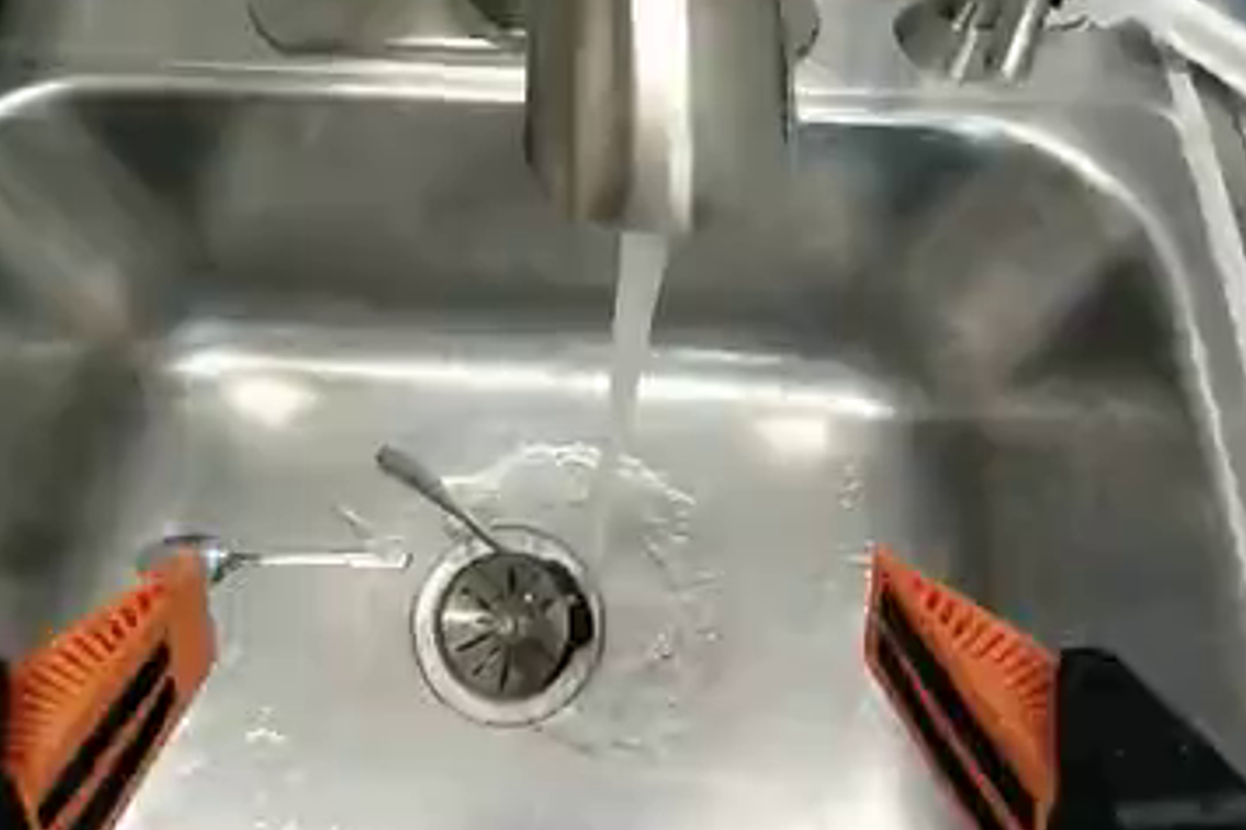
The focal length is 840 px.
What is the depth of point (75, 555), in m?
0.485
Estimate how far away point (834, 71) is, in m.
0.374
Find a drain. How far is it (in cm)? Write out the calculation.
Position in the image: (505, 618)
Opposite edges: (465, 543), (549, 713)
Span in the image = sqrt((549 - 465)^2 + (713 - 543)^2) = 190 px
Real span: about 10.9 cm
Depth = focal length * real span / span in the image = 840 * 10.9 / 190 = 48.2 cm
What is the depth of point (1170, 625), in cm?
30.8
